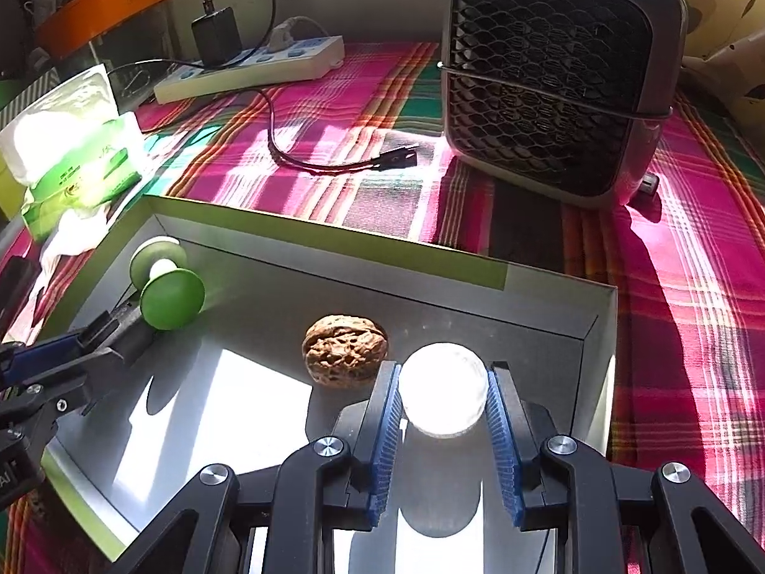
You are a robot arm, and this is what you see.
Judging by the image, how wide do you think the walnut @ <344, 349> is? The true width of the walnut @ <344, 349> is 2.9 cm.
